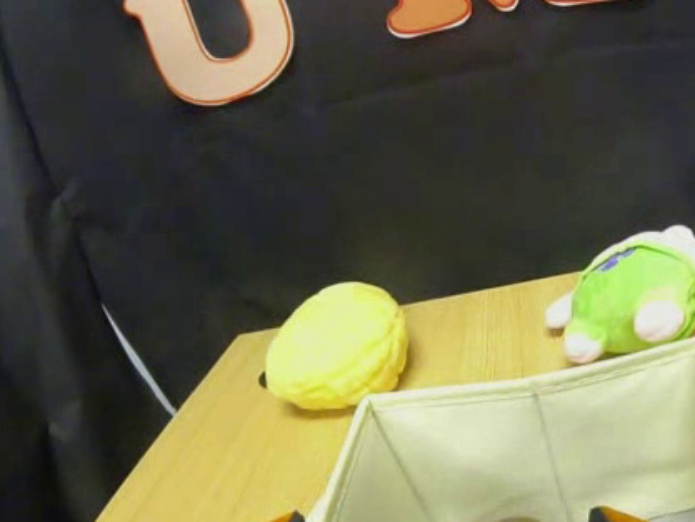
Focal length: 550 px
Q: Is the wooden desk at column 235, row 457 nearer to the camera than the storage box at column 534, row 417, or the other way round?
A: the storage box
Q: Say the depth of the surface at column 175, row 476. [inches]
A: about 21.5 inches
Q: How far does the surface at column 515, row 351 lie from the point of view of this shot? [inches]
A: about 21.9 inches
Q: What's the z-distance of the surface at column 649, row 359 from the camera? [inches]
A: about 9.1 inches
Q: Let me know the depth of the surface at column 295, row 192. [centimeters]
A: about 82.3 centimeters
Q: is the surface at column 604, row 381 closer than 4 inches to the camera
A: nope
